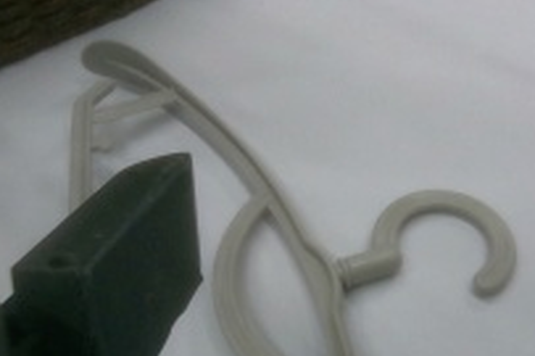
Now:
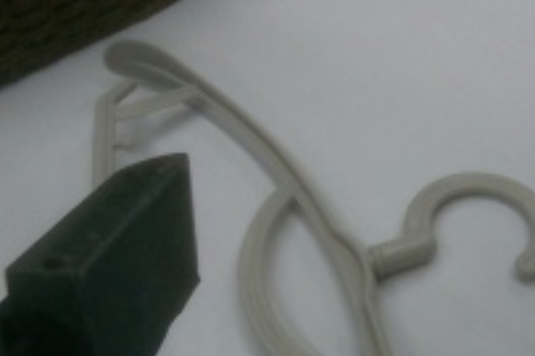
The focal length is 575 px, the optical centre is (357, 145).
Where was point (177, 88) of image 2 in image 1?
[156, 92]
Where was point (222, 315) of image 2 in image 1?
[195, 320]
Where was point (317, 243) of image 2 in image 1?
[288, 253]
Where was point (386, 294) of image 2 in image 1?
[352, 305]
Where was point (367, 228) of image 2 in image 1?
[336, 240]
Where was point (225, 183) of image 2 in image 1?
[200, 189]
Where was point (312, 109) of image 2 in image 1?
[287, 119]
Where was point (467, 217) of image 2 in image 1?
[430, 233]
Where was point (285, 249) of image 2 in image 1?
[258, 258]
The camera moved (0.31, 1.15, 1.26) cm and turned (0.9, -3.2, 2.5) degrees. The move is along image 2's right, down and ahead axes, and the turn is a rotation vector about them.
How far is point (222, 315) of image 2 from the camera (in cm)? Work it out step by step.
In image 1: (195, 320)
Lens distortion: small
Corrected for the turn = (195, 320) rotated by (-0.9, 3.2, -2.5) degrees = (236, 334)
Parallax in y = 334 - 315 = 19 px
Pixels from centre = 334 - 145 = 189 px
Depth = (focal length * move down - pixels from centre * move ahead) / parallax = (575 * 1.15 - 189 * 1.26) / 19 = (661.25 - 238.14) / 19 = 423.11 / 19 = 22.3 cm
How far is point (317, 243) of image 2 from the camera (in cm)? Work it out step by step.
In image 1: (288, 253)
Lens distortion: small
Corrected for the turn = (288, 253) rotated by (-0.9, 3.2, -2.5) degrees = (325, 264)
Parallax in y = 264 - 243 = 21 px
Pixels from centre = 264 - 145 = 119 px
Depth = (focal length * move down - pixels from centre * move ahead) / parallax = (575 * 1.15 - 119 * 1.26) / 21 = (661.25 - 149.94) / 21 = 511.31 / 21 = 24.3 cm
